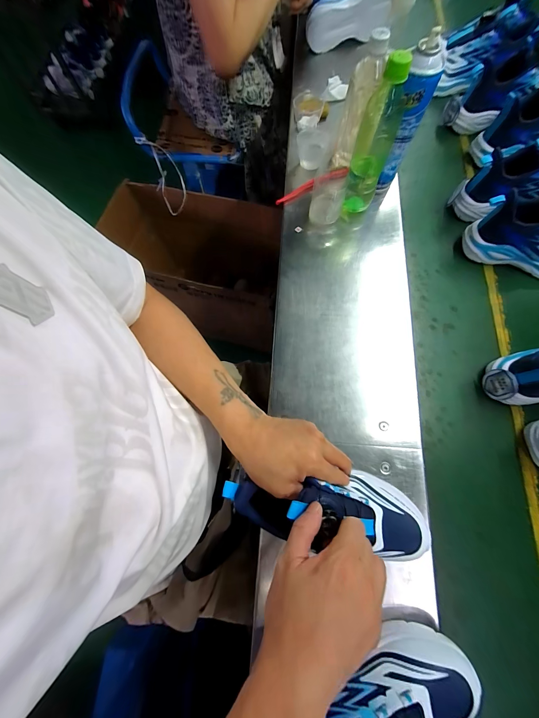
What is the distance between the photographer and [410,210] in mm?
544

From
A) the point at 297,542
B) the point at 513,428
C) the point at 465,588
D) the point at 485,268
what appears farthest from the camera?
the point at 485,268

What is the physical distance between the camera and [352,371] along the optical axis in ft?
1.377

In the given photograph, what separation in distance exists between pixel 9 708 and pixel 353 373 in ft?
1.439

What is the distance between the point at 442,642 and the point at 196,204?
116.1 cm

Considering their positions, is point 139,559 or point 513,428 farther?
point 513,428

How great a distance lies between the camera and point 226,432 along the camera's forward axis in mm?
302

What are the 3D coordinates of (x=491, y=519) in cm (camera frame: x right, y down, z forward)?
(33.3, 24.2, 38.6)

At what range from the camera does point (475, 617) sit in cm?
35.9

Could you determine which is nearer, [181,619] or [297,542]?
[297,542]

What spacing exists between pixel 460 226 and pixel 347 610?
2.164ft

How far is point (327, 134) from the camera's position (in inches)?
21.74

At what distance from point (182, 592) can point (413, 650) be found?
0.286 meters

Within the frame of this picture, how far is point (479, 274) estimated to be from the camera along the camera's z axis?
0.502 m

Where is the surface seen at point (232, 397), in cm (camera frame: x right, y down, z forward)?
(-4.5, 4.7, 31.4)

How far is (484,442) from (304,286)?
389 mm

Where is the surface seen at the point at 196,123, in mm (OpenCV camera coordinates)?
(-234, -751, 817)

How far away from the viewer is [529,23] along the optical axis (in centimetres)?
54.1

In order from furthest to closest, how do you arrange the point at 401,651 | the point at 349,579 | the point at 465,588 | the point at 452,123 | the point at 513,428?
the point at 452,123, the point at 513,428, the point at 465,588, the point at 401,651, the point at 349,579

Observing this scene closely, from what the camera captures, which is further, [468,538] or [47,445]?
[468,538]

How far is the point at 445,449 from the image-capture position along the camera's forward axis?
410mm

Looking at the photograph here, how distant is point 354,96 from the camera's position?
44.4 cm

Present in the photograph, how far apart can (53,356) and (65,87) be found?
2293 millimetres
